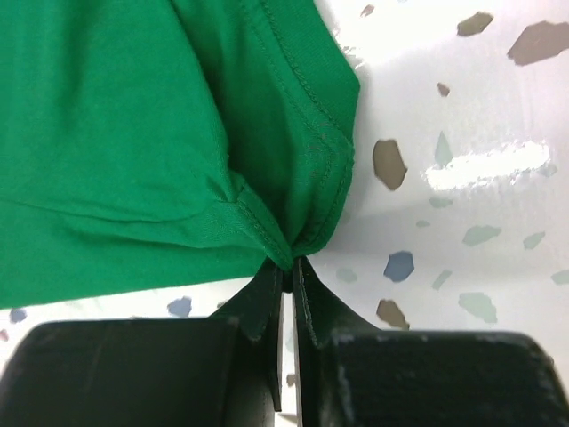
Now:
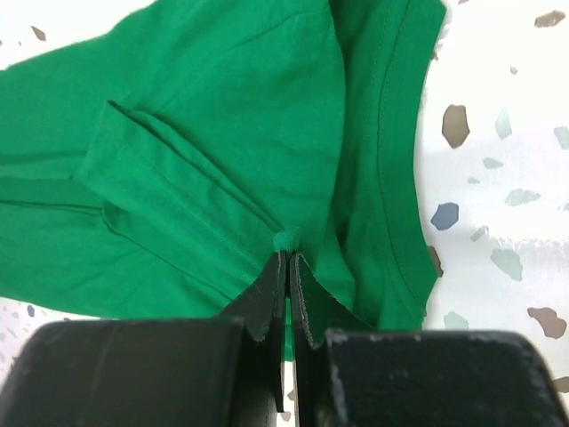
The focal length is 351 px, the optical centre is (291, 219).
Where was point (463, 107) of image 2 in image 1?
[394, 141]
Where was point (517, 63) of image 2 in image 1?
[447, 82]
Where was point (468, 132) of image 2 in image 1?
[406, 169]
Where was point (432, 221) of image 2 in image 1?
[385, 274]
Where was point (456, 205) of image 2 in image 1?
[409, 253]
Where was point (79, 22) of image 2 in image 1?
out of view
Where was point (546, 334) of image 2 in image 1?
hidden
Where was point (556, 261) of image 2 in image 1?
[531, 297]
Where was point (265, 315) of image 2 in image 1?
on the gripper
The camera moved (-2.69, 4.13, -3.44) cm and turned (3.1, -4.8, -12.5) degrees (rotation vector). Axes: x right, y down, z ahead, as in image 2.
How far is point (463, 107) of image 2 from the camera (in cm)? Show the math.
Same point in image 1: (394, 141)
Lens distortion: small
Without the rotation = (394, 141) rotated by (-3.1, 4.8, 12.5) degrees = (438, 186)
Disparity in y = 186 - 107 = 79 px
Pixels from centre = 186 - 219 = -33 px
Depth = (focal length * move down - pixels from centre * move ahead) / disparity = (351 * 4.13 - (-33) * (-3.44)) / 79 = (1449.63 - 113.52) / 79 = 1336.11 / 79 = 16.9 cm
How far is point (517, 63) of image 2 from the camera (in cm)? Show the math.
Same point in image 1: (447, 82)
Lens distortion: small
Without the rotation = (447, 82) rotated by (-3.1, 4.8, 12.5) degrees = (506, 139)
Disparity in y = 139 - 63 = 76 px
Pixels from centre = 139 - 219 = -80 px
Depth = (focal length * move down - pixels from centre * move ahead) / disparity = (351 * 4.13 - (-80) * (-3.44)) / 76 = (1449.63 - 275.2) / 76 = 1174.43 / 76 = 15.5 cm
